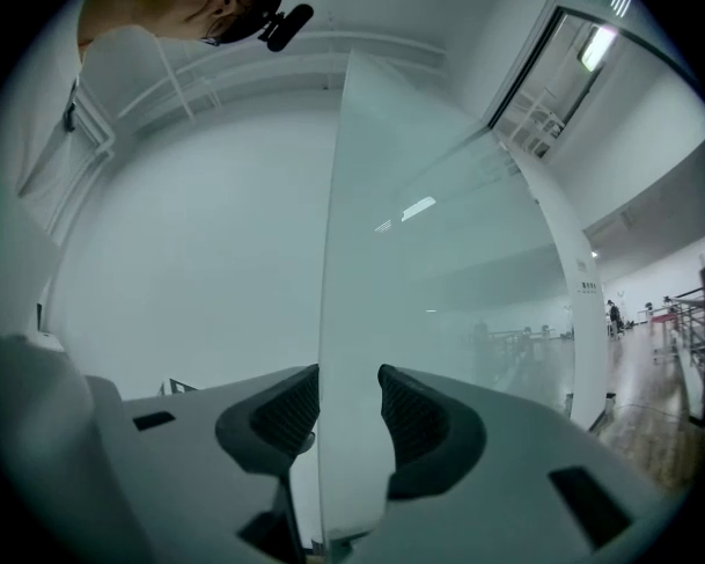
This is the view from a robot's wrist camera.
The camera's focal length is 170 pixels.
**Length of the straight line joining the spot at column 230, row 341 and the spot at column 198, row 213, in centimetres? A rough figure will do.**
74 centimetres.

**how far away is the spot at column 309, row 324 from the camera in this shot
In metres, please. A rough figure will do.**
0.67 metres.

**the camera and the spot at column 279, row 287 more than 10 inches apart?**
Yes.

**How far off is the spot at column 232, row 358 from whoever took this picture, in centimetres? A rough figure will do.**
60 centimetres.

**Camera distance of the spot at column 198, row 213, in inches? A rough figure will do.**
30 inches.

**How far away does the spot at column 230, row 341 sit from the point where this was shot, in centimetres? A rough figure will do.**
62 centimetres.

